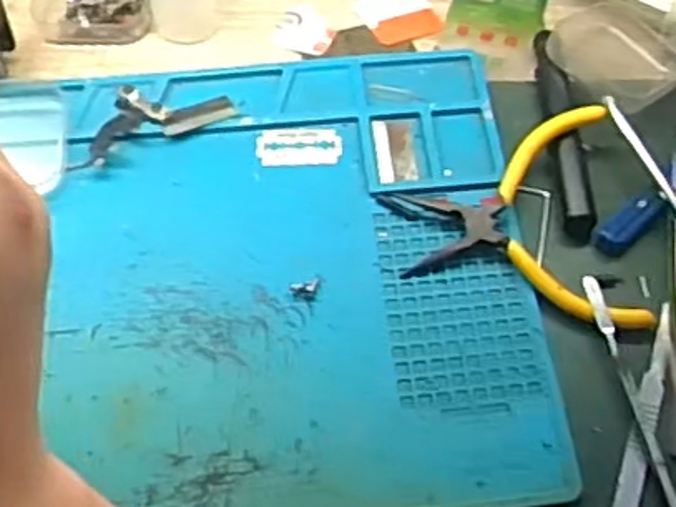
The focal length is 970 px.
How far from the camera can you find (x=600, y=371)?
41.9cm

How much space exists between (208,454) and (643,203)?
235mm

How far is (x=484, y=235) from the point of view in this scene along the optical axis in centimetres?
45.0

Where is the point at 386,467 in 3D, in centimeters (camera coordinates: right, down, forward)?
(2.0, 8.8, 40.3)

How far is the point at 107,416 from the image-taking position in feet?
1.366

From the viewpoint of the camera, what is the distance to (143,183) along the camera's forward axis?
479mm

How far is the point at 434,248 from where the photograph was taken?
1.501ft

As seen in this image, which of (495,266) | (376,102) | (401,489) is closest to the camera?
(401,489)

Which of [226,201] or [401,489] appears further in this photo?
[226,201]

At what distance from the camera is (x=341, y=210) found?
47.1cm

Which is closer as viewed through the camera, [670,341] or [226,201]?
[670,341]

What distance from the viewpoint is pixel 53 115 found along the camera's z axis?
1.591ft

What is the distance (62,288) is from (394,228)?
156mm

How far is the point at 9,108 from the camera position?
489mm

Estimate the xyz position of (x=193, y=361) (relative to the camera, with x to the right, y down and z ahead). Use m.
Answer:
(-0.063, 0.047, 0.430)

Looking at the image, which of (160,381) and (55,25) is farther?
(55,25)

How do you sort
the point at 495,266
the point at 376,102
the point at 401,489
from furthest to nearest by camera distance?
1. the point at 376,102
2. the point at 495,266
3. the point at 401,489

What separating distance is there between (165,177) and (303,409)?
142mm

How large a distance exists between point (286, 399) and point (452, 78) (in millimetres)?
199

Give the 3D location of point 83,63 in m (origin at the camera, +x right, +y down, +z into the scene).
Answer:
(-0.138, -0.103, 0.531)

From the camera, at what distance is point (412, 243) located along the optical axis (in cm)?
46.0

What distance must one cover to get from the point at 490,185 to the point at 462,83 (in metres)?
0.069

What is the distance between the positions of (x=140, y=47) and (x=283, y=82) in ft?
0.291
